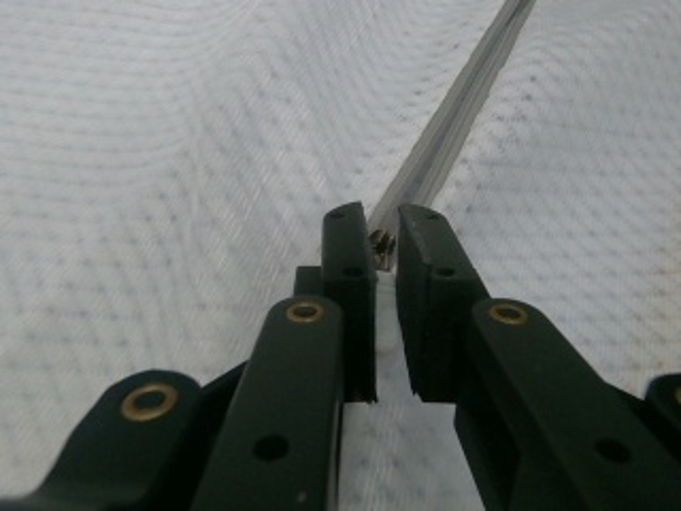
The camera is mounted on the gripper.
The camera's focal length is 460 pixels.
1. Guess how far the surface at (381, 47) is from the lens. (in millimetres)
172
2. how far away is the surface at (98, 179) from the surface at (52, 141)
(in millimetres)
21
3. Where along the depth axis is the surface at (456, 456), counting from the camera (millimetres)?
108
4. Say the depth of the surface at (98, 179). (in millimetres)
140
5. Which is farther from the spot the photo was taken from, the surface at (52, 141) or the surface at (245, 331)?
surface at (52, 141)
